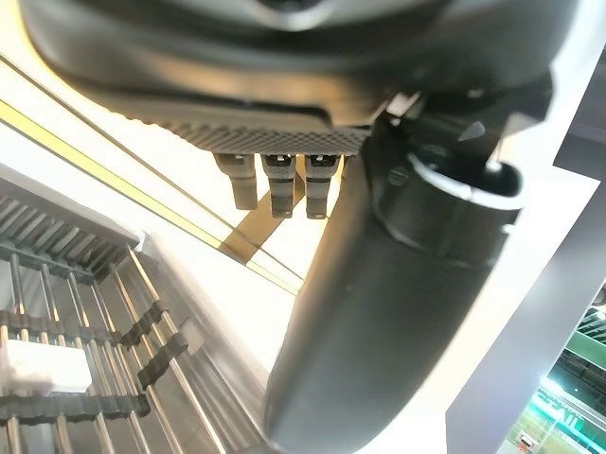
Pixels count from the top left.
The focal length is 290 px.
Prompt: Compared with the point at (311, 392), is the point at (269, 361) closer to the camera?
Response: No.

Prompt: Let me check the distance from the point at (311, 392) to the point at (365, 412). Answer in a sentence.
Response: That's roughly 1.6 cm.

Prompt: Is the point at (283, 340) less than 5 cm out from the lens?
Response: No.

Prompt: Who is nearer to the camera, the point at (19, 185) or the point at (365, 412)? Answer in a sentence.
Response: The point at (365, 412) is nearer.

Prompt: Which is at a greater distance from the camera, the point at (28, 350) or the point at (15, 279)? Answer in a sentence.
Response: The point at (15, 279) lies farther out.

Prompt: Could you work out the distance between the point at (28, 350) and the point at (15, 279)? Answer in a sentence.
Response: I'd say 11.5 cm.

